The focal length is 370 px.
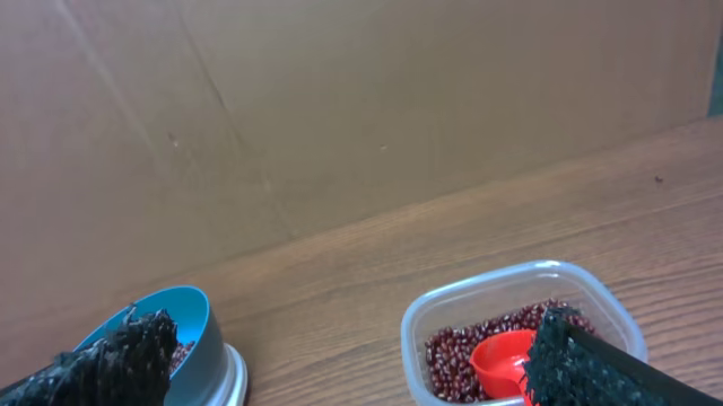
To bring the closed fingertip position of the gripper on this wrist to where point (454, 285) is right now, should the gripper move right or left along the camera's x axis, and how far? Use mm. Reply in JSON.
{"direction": "right", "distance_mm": 84}

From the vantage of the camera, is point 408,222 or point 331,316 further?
point 408,222

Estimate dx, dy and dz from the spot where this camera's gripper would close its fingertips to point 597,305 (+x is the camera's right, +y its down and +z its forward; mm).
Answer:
(180, 43, 179)

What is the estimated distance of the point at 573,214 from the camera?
17.88 inches

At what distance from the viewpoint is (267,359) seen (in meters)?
0.423

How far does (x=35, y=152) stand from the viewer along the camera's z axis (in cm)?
55.4

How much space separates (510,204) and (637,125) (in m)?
0.232

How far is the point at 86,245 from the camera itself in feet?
2.097

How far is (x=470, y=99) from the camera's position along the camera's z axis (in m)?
0.518

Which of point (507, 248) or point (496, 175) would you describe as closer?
point (507, 248)

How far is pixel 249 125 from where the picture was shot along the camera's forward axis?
0.534 m

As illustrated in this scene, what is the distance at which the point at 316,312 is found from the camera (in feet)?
1.512

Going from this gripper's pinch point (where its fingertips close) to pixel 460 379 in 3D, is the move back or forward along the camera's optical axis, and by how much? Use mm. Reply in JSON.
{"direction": "forward", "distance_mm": 197}

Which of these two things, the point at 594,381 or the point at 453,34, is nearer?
the point at 594,381

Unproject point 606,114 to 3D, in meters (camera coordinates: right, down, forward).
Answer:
(0.360, -0.126, 0.529)

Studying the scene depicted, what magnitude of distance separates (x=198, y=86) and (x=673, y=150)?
65.7cm

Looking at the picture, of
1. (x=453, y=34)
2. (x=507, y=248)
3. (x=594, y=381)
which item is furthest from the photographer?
(x=453, y=34)

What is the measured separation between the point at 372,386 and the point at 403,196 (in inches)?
12.28

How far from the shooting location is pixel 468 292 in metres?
0.320

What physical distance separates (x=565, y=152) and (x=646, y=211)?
16.4cm

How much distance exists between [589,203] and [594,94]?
169 millimetres

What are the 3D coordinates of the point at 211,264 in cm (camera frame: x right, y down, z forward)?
(-26.4, 11.4, 65.8)

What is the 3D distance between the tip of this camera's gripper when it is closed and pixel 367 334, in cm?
33.1

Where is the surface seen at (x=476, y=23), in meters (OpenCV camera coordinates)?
(0.151, -0.229, 0.469)

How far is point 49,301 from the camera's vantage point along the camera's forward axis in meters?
0.706

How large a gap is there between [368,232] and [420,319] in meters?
0.266

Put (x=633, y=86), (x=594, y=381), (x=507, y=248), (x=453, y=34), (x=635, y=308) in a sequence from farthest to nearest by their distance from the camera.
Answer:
(x=633, y=86) → (x=453, y=34) → (x=507, y=248) → (x=635, y=308) → (x=594, y=381)
